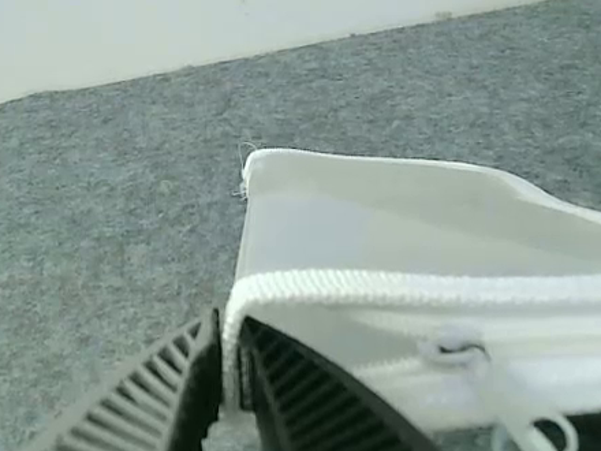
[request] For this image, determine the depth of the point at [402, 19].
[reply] It's about 38.3 centimeters away.
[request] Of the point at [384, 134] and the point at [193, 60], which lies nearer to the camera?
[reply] The point at [384, 134], I think.
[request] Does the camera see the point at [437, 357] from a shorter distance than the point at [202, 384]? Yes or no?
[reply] No.
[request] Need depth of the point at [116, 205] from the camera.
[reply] Close to 31.4 centimeters.
